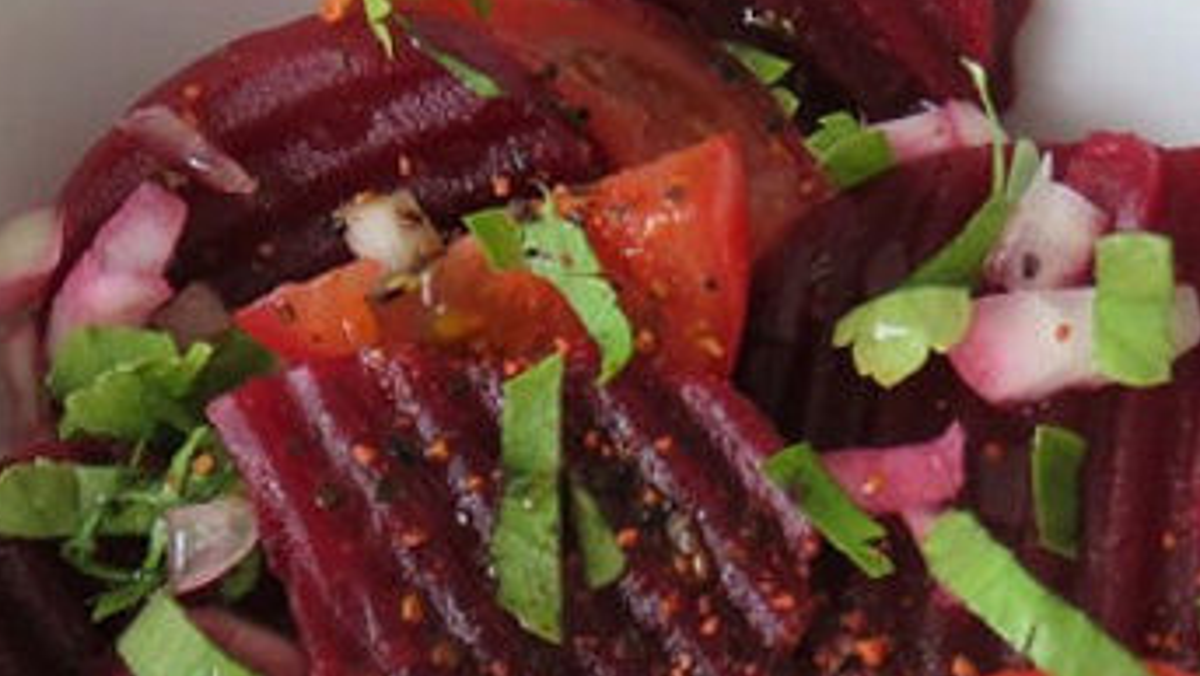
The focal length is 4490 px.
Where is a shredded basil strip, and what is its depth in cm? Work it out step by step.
Position in the image: (530, 499)
Opposite edges: (526, 632), (530, 366)
Size in the image = √((530 − 526)² + (632 − 366)²) = 266 px
Physical size ≈ 1.7 cm
Distance from the camera = focal length × physical size ÷ size in the image = 4490 × 1.7 ÷ 266 = 28.7 cm
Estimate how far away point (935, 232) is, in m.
0.310
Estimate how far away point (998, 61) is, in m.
0.336
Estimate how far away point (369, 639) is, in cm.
29.3
